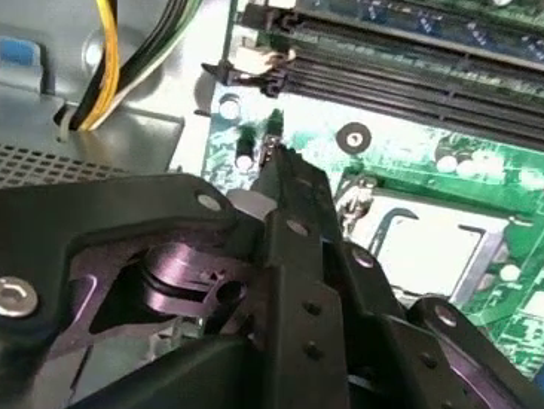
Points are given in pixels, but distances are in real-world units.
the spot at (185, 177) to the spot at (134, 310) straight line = 1.1 inches.
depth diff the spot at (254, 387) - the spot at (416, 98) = -4.4 inches.
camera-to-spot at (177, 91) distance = 8.2 inches.
